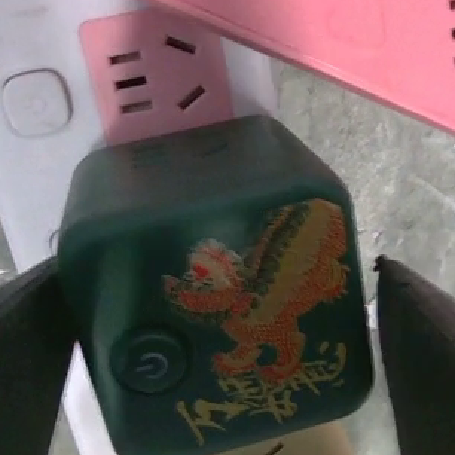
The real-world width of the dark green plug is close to 2.1in.
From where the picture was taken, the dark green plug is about 4.6in away.
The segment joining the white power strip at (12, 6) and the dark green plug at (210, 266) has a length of 3.3in.
